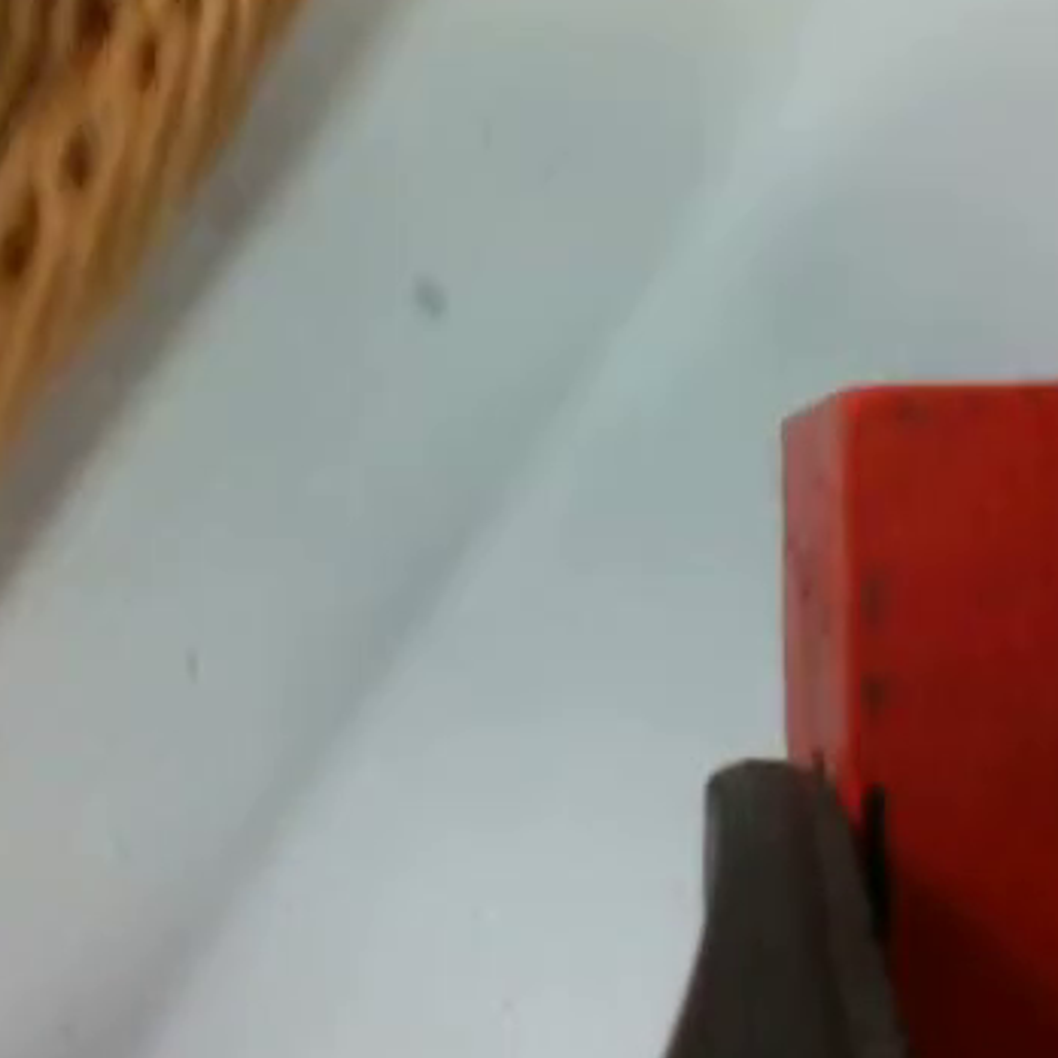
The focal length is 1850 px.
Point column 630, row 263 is 0 mm above the tabletop.
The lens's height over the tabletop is 245 mm.
